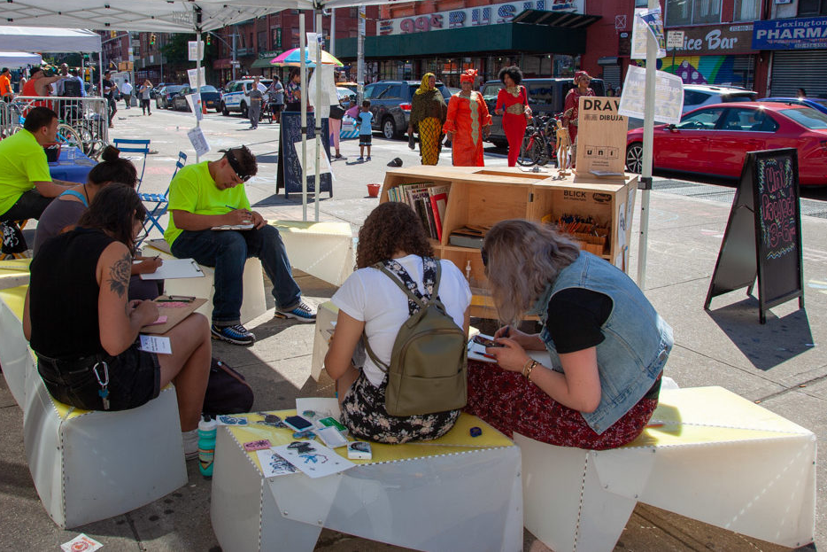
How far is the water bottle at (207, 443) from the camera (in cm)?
318.9
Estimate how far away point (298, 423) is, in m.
2.80
